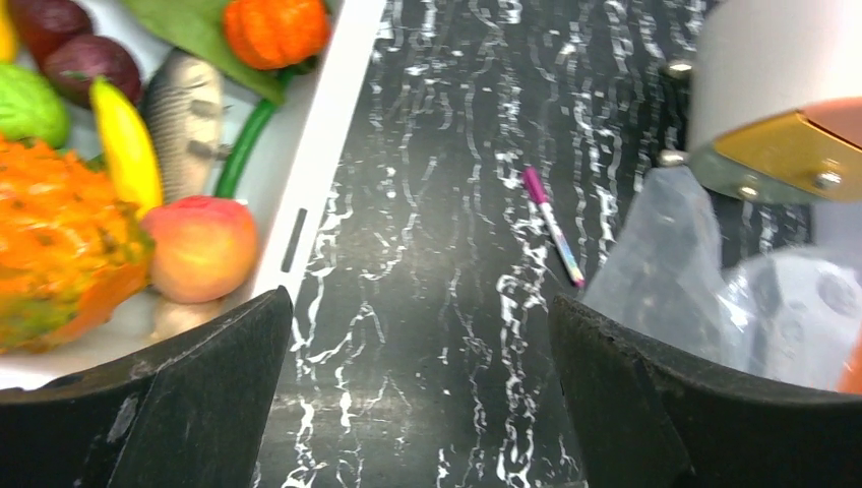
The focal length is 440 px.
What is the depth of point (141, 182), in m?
0.293
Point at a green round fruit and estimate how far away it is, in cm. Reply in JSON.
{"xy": [34, 116], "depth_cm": 27.7}
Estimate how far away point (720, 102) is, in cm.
45.1
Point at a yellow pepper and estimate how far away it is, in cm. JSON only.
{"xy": [127, 141], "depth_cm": 28.7}
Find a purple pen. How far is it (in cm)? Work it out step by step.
Position in the image: (534, 185)
Edges: (526, 168), (579, 286)
Size in the image = √((579 − 526)² + (286 − 168)²) = 129 px
Physical size ≈ 14.1 cm
Distance from the camera = focal length × physical size / size in the image = 440 × 14.1 / 129 = 48.1 cm
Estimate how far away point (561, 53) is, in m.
0.513
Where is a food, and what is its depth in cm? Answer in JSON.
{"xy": [76, 246], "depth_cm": 20.3}
